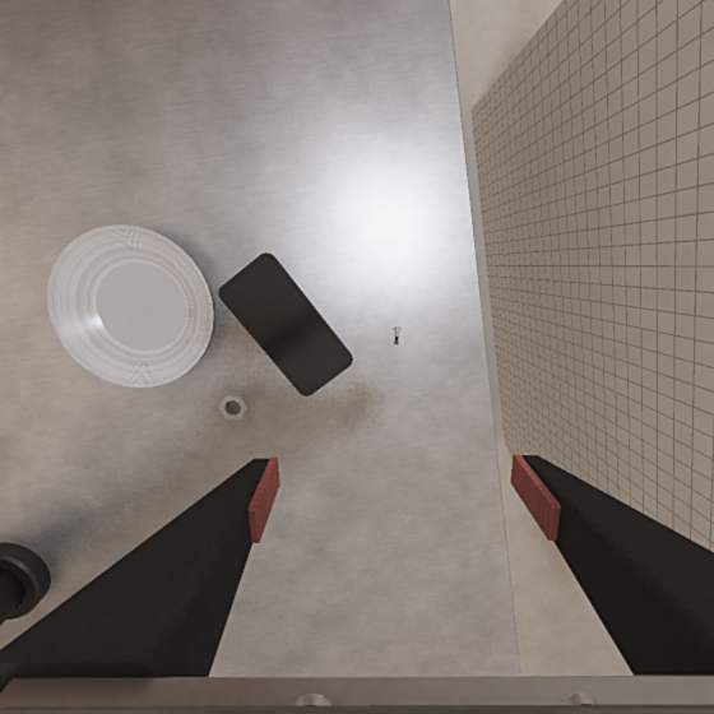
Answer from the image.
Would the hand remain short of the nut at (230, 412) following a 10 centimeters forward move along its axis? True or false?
true
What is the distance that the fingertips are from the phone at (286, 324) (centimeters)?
29.1 centimeters
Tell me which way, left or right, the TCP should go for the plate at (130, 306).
left
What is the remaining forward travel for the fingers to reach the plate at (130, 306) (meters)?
0.276 meters
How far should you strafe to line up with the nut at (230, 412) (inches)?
left 5.9 inches
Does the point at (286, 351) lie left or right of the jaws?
left
